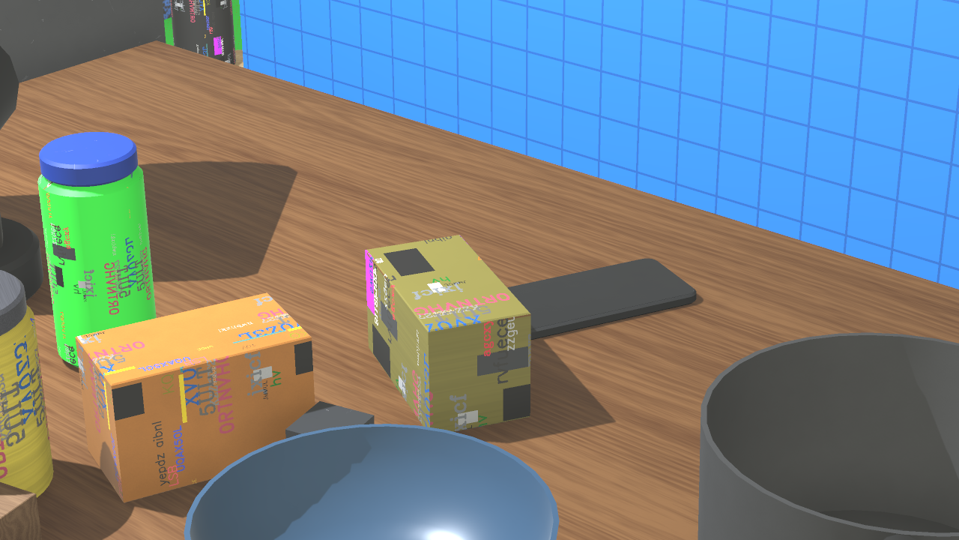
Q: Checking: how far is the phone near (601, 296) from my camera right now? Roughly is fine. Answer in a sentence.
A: The picture puts the phone near (601, 296) at a depth of 128 cm.
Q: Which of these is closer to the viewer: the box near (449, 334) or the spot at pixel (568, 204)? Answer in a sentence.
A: Between the box near (449, 334) and the spot at pixel (568, 204), the one that comes first in depth is the box near (449, 334).
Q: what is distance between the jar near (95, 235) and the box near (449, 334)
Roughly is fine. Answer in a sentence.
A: In the real scene, the jar near (95, 235) and the box near (449, 334) are separated by 24 cm, point to point.
